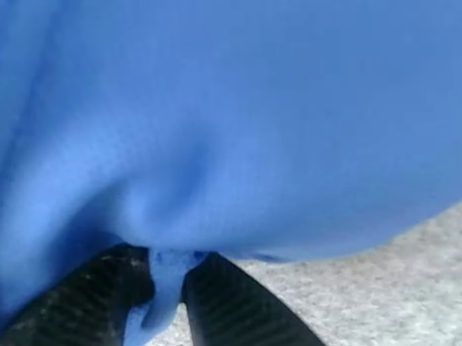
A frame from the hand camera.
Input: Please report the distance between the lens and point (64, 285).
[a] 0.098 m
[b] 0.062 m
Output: [a] 0.098 m
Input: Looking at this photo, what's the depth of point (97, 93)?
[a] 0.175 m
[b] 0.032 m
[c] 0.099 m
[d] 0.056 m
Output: [c] 0.099 m
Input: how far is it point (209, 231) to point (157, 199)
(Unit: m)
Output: 0.015 m
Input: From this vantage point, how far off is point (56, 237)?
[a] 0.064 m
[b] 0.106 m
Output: [b] 0.106 m
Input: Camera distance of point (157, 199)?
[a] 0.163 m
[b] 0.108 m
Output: [b] 0.108 m
